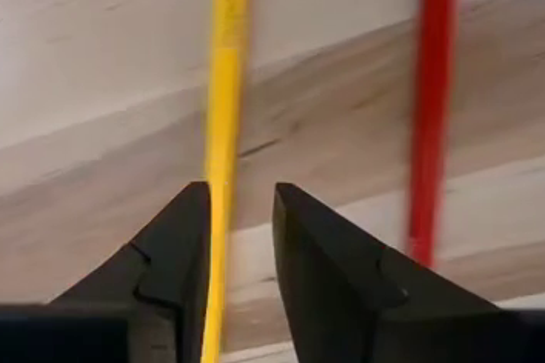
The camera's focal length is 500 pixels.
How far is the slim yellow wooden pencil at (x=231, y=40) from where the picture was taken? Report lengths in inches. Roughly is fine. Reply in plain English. About 5 in.
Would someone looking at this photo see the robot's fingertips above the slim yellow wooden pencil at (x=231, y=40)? No.
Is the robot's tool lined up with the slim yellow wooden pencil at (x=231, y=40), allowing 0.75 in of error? no
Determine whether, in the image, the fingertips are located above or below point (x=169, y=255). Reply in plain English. The fingertips appear above point (x=169, y=255) in the image.
